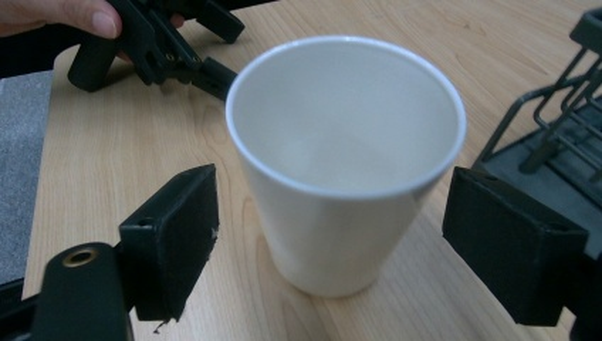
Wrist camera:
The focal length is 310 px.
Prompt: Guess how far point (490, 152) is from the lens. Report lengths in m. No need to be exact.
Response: 0.19 m

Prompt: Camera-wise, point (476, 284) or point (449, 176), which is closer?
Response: point (476, 284)

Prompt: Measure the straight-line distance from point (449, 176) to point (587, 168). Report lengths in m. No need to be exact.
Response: 0.07 m

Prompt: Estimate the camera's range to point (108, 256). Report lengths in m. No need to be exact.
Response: 0.06 m

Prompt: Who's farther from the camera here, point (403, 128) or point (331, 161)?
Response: point (331, 161)

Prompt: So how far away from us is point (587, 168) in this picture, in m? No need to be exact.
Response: 0.17 m

